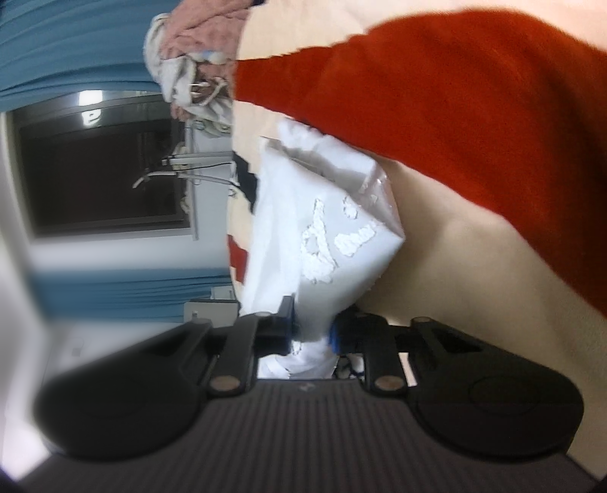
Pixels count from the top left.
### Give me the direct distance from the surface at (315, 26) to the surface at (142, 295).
2.22 m

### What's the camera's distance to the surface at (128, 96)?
1.38 m

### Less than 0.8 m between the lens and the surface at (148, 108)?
no

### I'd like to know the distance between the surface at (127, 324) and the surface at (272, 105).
2.33 m

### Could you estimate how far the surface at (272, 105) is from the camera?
0.37 m

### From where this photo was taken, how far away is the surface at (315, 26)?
0.24 m

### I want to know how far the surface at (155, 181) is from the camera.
1.74 m

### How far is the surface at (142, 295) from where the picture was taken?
1.90 m

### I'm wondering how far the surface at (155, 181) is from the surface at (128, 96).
0.64 m

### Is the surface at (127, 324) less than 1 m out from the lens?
no

